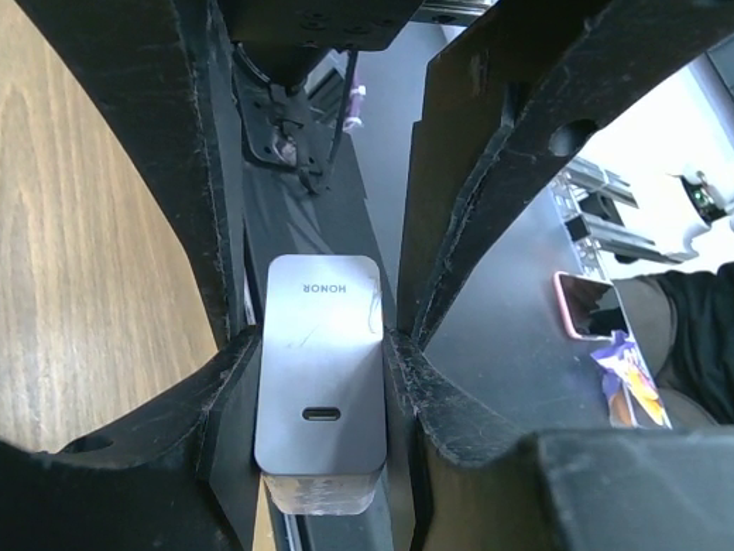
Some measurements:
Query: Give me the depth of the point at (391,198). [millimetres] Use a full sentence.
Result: The distance between the lens and the point at (391,198) is 491 millimetres.
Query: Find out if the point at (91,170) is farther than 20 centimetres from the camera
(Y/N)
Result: Y.
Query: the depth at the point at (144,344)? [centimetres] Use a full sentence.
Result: Relative to the camera, the point at (144,344) sits at a depth of 28.2 centimetres.
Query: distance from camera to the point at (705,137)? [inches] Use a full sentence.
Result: From the lens, the point at (705,137) is about 79.6 inches away.
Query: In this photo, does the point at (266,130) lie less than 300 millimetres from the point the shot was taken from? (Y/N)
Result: N.
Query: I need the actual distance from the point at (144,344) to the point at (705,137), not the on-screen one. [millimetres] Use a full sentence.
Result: Between the point at (144,344) and the point at (705,137), the distance is 2258 millimetres.
